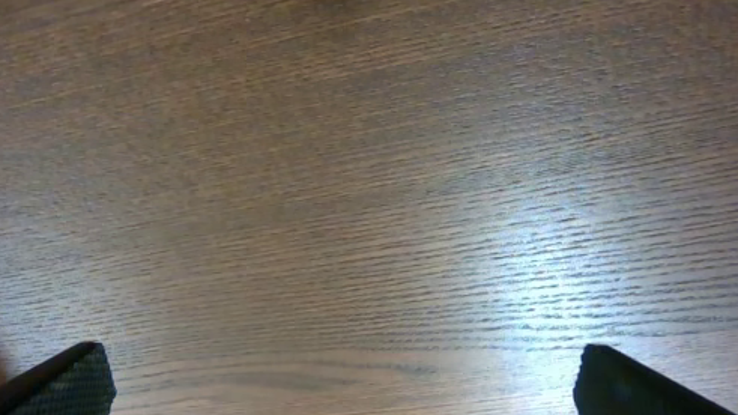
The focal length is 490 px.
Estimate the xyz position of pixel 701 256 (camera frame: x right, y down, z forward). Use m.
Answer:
(0.123, 0.018, 0.188)

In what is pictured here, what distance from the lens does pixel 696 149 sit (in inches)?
6.58

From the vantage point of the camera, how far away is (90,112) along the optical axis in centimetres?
15.4

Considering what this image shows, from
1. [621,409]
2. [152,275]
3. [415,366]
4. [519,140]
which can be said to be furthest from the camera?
[415,366]

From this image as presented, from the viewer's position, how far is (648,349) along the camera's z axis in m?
0.21

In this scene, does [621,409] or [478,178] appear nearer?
[621,409]

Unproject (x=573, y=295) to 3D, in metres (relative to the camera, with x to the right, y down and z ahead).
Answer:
(0.079, 0.034, 0.196)

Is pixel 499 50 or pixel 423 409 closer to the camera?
pixel 499 50

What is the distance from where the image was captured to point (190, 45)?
0.14 m

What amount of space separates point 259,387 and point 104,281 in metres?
0.08

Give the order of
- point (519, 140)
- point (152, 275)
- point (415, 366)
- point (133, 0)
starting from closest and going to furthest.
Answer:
point (133, 0) → point (519, 140) → point (152, 275) → point (415, 366)

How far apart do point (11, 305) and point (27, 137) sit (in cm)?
8.0

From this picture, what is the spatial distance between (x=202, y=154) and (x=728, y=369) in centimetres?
23.2

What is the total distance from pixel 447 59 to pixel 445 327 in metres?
0.11

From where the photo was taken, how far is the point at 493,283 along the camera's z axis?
0.630 feet

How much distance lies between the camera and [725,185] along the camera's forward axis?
174mm

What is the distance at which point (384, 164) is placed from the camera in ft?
0.55

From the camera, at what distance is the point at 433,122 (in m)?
0.16

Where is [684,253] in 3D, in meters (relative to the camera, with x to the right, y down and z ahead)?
(0.116, 0.017, 0.187)

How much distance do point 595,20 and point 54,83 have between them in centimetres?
16.9

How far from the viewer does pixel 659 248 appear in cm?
18.6

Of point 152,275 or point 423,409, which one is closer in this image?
point 152,275
